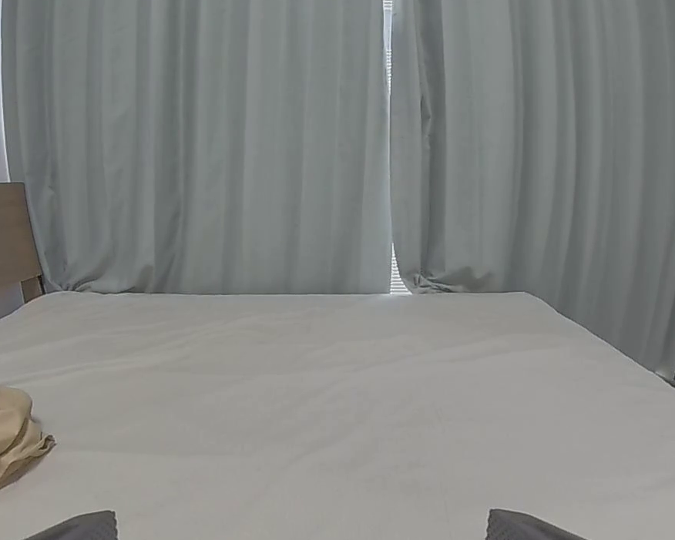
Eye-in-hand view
Could you tell me how far apart the spot at (8, 283) and the spot at (566, 212) really are, in feet? Format: JSON
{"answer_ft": 7.0}
Report the depth value at the spot at (270, 180). Give it in feet. Format: JSON
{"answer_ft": 4.6}
What distance is the spot at (8, 283) from the camera at, in feet? Format: JSON
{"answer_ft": 4.0}
